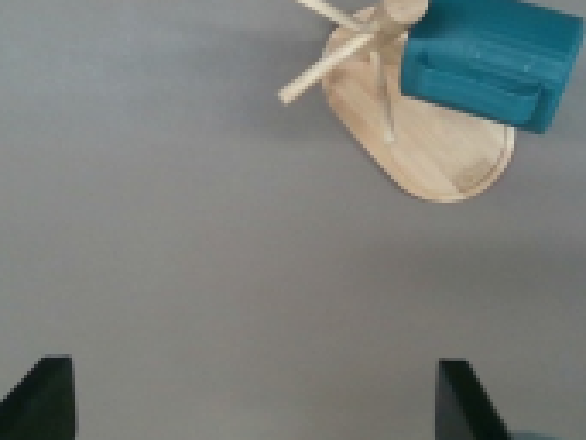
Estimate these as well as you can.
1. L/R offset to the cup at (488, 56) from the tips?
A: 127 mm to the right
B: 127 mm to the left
A
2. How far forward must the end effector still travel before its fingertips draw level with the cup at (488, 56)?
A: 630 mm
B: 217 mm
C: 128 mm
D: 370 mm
B
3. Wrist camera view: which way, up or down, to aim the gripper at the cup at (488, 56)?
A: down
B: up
B
